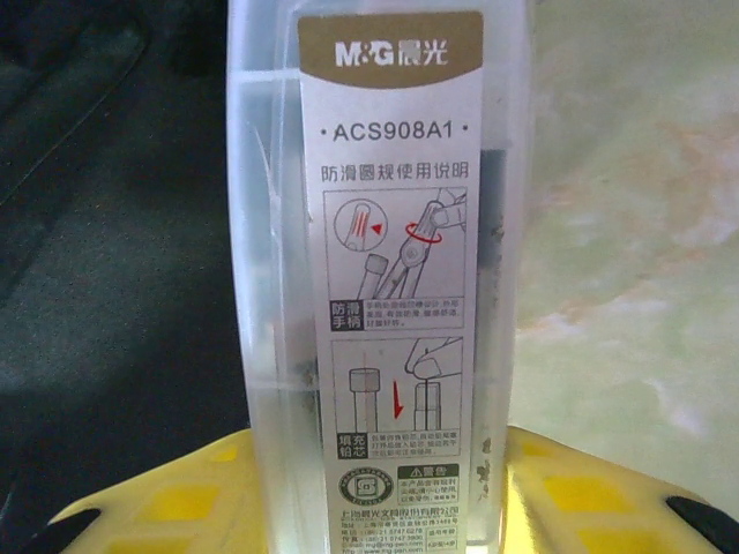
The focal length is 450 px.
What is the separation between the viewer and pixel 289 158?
67 mm

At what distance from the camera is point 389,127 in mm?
64

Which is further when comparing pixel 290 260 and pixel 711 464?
pixel 711 464

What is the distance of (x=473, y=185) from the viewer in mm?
65

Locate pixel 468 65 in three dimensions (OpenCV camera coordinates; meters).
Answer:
(0.013, -0.029, 0.062)

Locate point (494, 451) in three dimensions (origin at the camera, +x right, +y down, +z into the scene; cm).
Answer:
(2.1, 3.0, 7.6)

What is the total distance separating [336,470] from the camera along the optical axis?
0.075m

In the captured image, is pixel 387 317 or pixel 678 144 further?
pixel 678 144

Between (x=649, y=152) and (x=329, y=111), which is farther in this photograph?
(x=649, y=152)

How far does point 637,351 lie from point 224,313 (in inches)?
6.67

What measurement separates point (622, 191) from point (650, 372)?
0.074 metres

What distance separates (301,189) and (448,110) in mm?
24

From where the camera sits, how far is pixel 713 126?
0.574 ft

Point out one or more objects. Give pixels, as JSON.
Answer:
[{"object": "clear case", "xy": [386, 289]}]

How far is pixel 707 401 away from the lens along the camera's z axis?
172mm

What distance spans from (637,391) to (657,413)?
0.011 metres

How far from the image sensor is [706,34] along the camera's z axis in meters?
0.176

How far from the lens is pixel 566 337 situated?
0.185m
